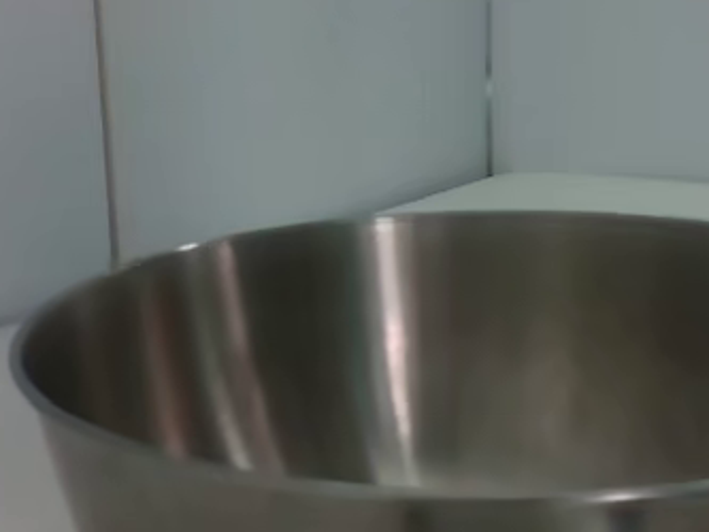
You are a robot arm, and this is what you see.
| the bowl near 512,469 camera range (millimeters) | 399 |
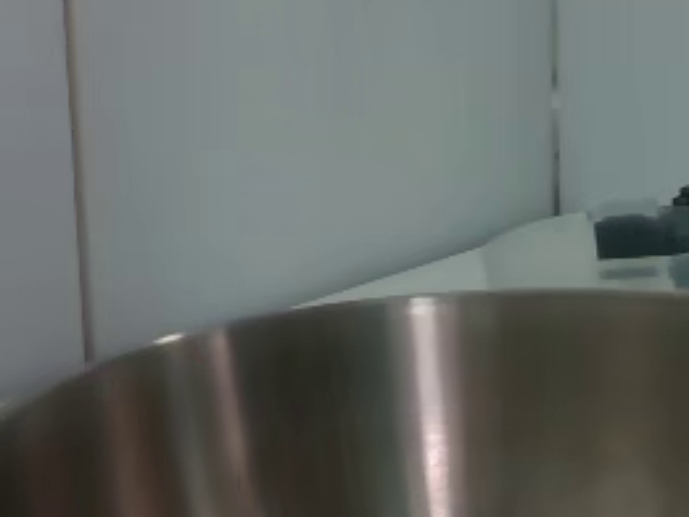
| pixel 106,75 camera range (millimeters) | 688 |
